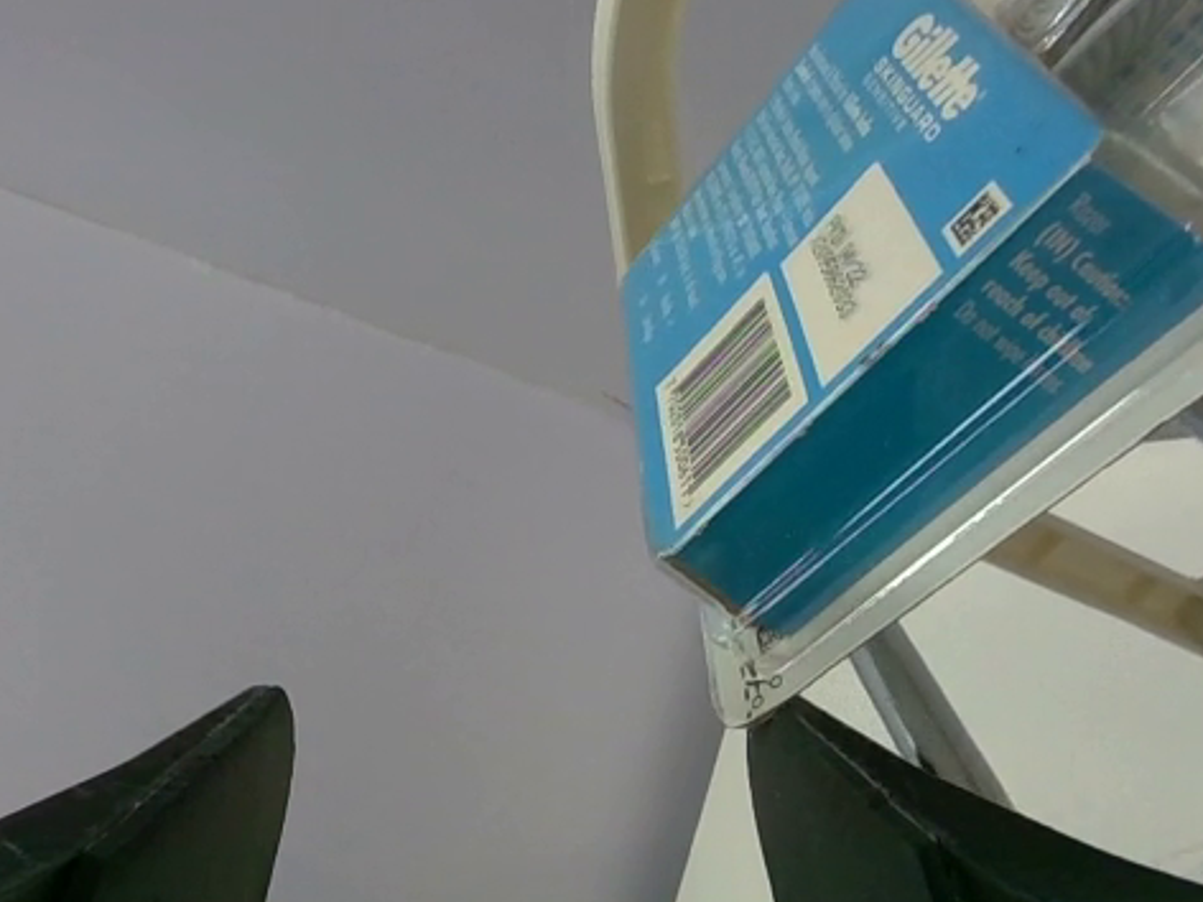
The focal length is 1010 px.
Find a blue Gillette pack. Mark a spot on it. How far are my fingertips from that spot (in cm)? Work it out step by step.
Where the fingertips would meet: pixel (502, 691), depth ≈ 14.9 cm
Blue Gillette pack: pixel (916, 263), depth ≈ 10.7 cm
Forward = object depth - fingertip depth = 10.7 - 14.9 = -4.2 cm
Right of the fingertips ≈ 4.5 cm
Down from the fingertips ≈ -5.1 cm
Distance = √(forward² + right² + down²) = √((-4.2)² + 4.5² + (-5.1)²) = 8.0 cm
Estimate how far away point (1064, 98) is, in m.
0.098
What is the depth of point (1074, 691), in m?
0.530
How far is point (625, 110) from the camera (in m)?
0.162
